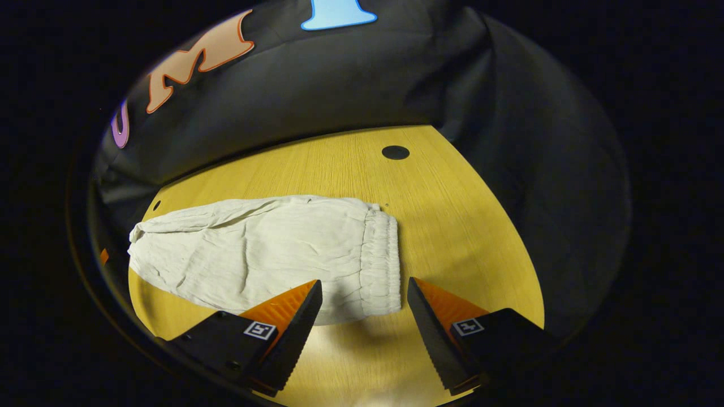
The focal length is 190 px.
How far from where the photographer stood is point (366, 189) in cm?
27.3

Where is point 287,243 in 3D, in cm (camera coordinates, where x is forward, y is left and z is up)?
(19.9, 8.7, -4.7)

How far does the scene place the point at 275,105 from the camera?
0.310 metres

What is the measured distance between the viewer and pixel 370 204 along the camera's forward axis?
228mm

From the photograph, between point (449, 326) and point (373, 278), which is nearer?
point (449, 326)

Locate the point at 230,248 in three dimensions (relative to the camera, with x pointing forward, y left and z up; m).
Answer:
(0.201, 0.183, -0.063)

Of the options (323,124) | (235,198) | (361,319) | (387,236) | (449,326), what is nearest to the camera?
(449,326)

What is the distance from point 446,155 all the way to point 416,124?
0.541 feet

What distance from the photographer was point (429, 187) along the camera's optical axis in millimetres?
263

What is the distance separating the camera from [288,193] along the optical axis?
286mm

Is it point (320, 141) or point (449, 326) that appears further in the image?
point (320, 141)

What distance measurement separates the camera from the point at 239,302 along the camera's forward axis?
0.141 metres

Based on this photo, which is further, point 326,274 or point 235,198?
point 235,198

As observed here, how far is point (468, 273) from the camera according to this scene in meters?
0.169

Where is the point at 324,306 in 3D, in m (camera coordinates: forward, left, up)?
(0.145, 0.035, -0.104)

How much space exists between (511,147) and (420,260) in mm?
612

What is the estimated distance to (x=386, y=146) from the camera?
0.353m

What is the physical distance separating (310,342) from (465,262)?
0.193 meters

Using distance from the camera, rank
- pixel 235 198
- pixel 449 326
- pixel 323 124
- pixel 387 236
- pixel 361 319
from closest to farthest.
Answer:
pixel 449 326 < pixel 361 319 < pixel 387 236 < pixel 235 198 < pixel 323 124

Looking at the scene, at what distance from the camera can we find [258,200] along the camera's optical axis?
257mm

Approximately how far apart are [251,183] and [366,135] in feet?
0.905

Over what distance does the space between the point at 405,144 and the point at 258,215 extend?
31.2cm

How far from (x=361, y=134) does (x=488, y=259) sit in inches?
14.84
